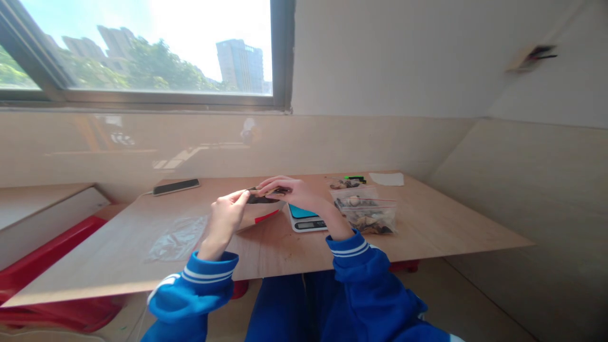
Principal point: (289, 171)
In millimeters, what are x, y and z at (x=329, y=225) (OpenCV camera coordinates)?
(70, 126, 266)

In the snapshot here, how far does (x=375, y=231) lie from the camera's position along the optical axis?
1.460 ft

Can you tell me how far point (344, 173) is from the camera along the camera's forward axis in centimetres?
85.1

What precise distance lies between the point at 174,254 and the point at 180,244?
0.101 ft

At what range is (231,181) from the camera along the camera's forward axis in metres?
0.703

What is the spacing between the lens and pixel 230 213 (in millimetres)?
253

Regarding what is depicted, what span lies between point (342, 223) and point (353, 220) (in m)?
0.241

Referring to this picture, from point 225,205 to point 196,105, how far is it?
0.938 m

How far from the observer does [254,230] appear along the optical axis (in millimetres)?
454

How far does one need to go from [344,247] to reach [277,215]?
29.7 centimetres

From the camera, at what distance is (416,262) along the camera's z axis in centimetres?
82.8

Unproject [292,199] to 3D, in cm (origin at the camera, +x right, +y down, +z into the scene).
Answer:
(0.4, 6.7, 27.8)

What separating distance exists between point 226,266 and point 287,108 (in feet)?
2.059

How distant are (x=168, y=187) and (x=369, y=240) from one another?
789mm

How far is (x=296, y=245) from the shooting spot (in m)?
0.410

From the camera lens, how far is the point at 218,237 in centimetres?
22.6

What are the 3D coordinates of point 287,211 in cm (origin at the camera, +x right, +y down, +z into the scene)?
(-0.9, 17.9, 51.6)

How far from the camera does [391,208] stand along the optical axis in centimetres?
48.9
